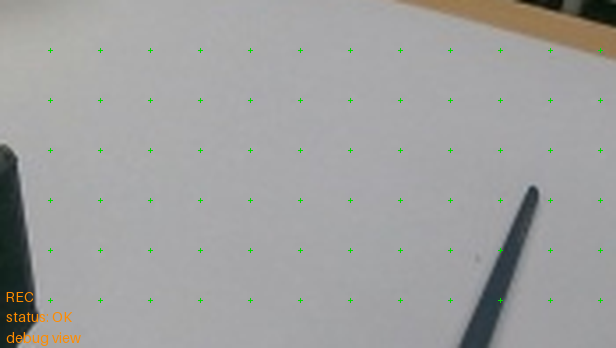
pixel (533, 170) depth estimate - 31.4 centimeters
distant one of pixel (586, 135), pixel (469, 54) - pixel (469, 54)
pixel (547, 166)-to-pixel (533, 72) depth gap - 6.7 centimeters
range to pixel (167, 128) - 32.3 centimeters
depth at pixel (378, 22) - 41.8 centimeters
